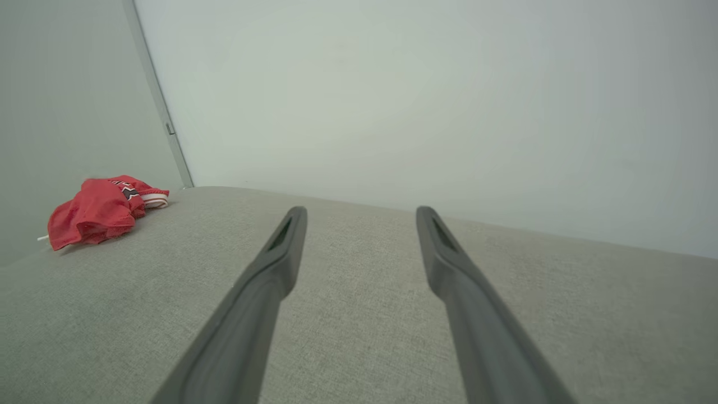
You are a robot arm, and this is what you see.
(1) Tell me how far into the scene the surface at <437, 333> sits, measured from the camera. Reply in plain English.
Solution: The depth of the surface at <437, 333> is 23.9cm.
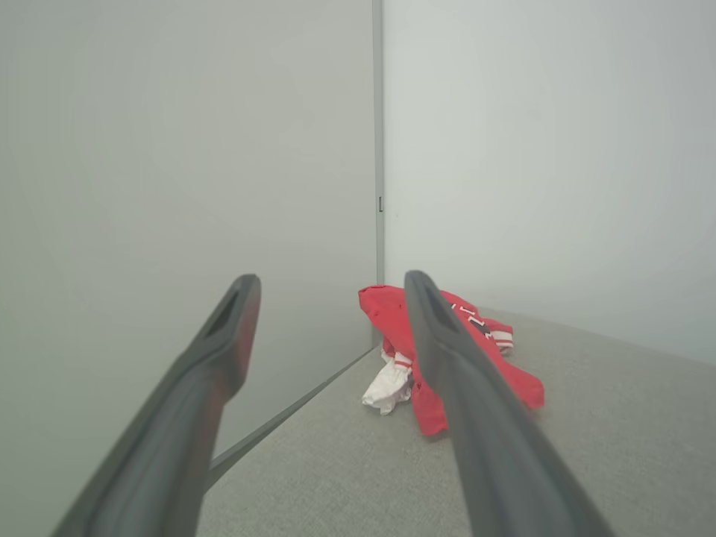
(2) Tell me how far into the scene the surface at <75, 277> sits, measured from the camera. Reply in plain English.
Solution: The depth of the surface at <75, 277> is 40.5cm.
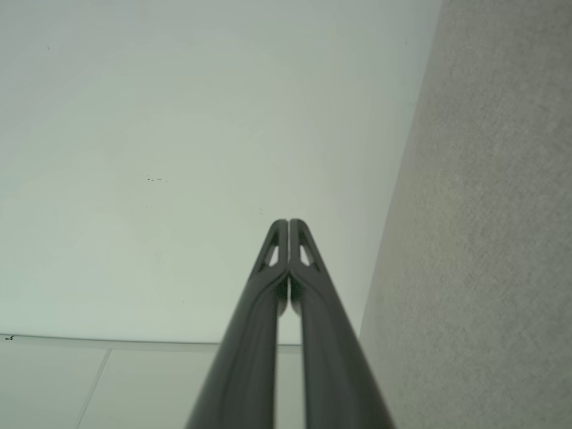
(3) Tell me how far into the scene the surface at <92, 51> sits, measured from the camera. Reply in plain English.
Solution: The depth of the surface at <92, 51> is 44.2cm.
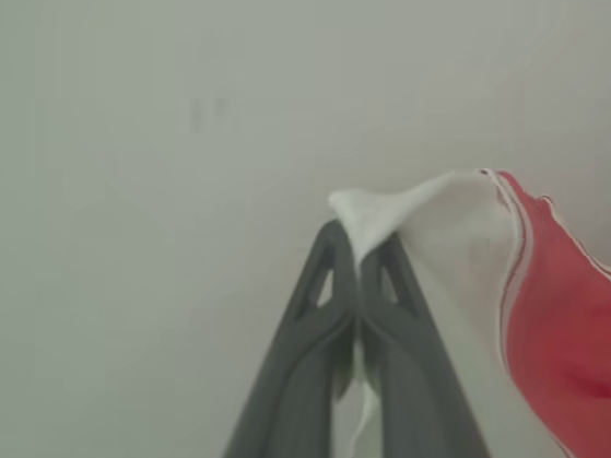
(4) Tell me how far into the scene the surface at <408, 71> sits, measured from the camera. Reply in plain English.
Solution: The depth of the surface at <408, 71> is 29.5cm.
